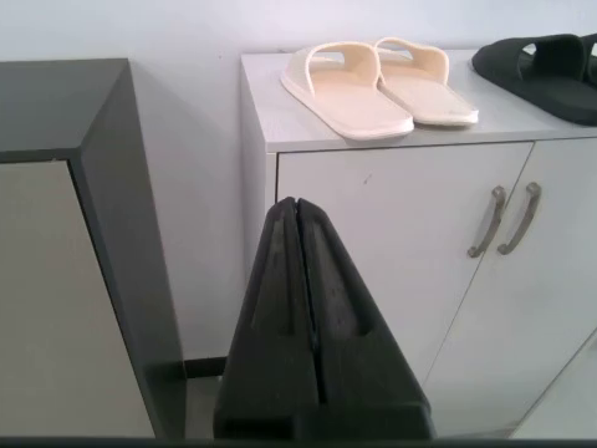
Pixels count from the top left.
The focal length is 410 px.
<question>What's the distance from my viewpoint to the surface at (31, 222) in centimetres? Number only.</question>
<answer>35.8</answer>
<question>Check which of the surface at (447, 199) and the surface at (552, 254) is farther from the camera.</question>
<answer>surface at (552, 254)</answer>
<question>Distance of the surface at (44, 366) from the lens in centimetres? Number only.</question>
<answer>47.7</answer>
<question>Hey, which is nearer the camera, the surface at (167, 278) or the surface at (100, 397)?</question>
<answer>surface at (100, 397)</answer>
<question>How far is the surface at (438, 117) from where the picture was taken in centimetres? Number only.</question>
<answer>37.8</answer>
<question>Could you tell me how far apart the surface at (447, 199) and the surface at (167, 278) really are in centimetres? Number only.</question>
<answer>53.7</answer>
